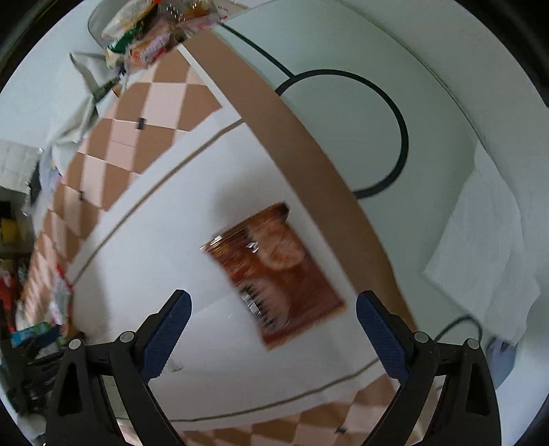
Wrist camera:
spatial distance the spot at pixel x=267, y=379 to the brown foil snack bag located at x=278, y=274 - 4 in
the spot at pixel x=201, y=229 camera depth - 6 in
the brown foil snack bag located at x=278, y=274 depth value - 5 in
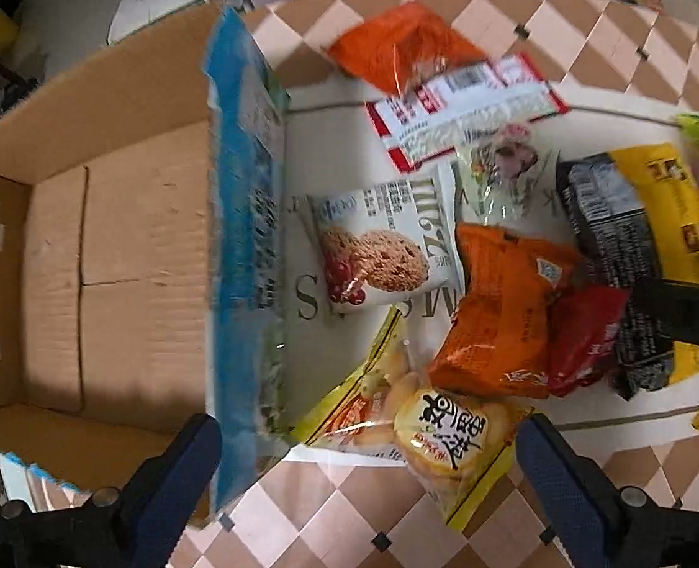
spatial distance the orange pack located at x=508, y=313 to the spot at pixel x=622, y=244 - 3 in
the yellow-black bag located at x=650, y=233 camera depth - 7 in
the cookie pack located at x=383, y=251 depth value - 8 in
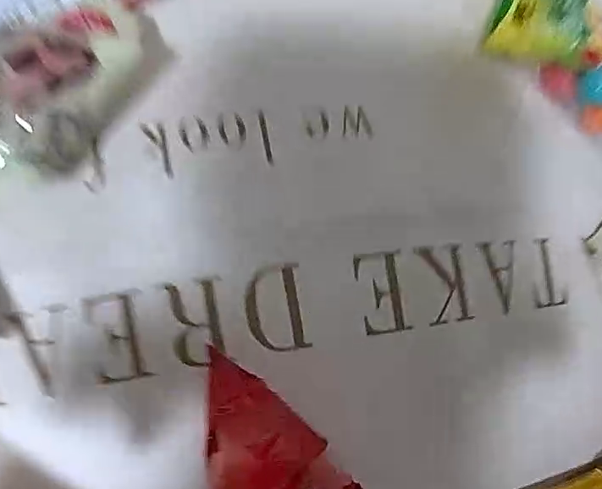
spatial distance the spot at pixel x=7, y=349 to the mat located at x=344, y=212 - 5 in
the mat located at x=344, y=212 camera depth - 7 in
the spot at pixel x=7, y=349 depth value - 5 in
